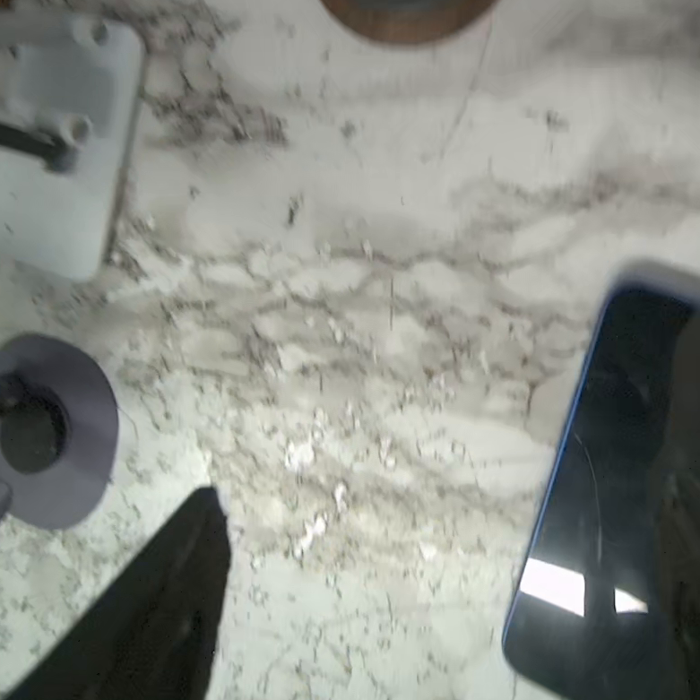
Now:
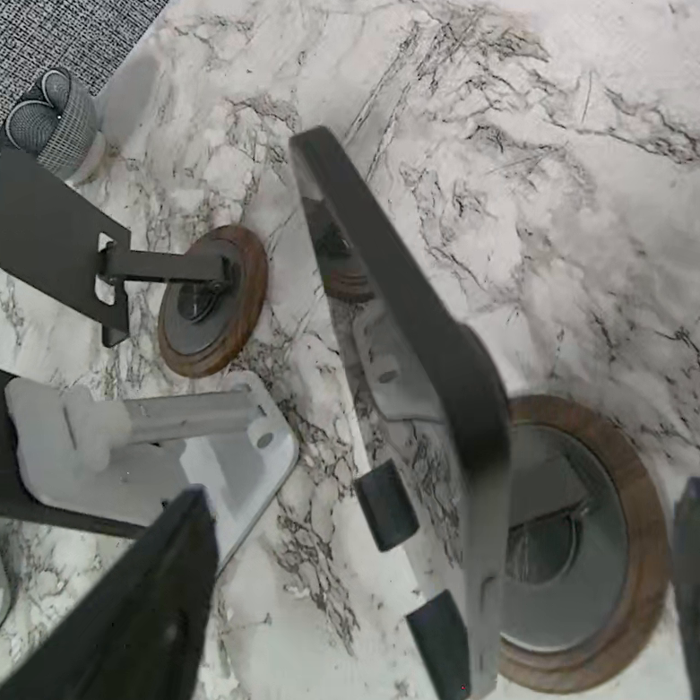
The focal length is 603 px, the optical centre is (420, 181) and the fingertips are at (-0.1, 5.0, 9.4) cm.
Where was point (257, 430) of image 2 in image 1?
[85, 26]
